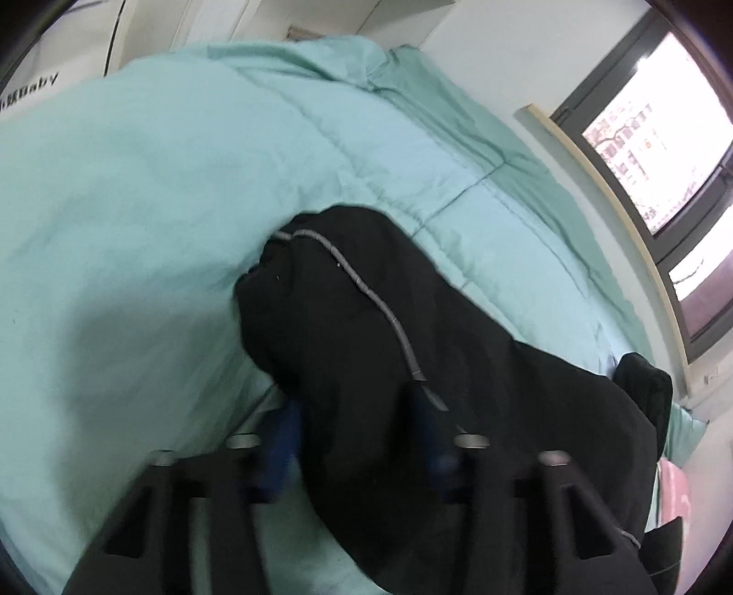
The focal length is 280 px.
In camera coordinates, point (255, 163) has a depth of 16.2 cm.
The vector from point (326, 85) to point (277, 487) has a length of 43.6 cm.
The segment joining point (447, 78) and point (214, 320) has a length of 84.2 cm.
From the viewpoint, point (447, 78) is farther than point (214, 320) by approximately 44.4 cm.
